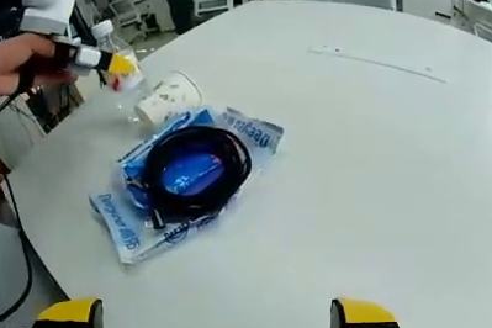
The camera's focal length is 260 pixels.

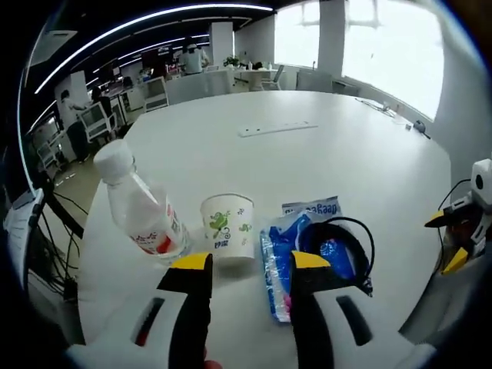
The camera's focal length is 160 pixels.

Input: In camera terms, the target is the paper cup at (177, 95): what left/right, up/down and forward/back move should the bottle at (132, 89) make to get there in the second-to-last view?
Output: 76 mm to the right; 27 mm down; 34 mm back
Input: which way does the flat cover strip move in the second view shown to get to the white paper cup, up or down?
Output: down
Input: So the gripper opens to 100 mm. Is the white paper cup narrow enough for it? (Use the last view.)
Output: yes
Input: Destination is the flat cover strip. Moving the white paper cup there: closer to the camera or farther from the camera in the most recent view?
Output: farther
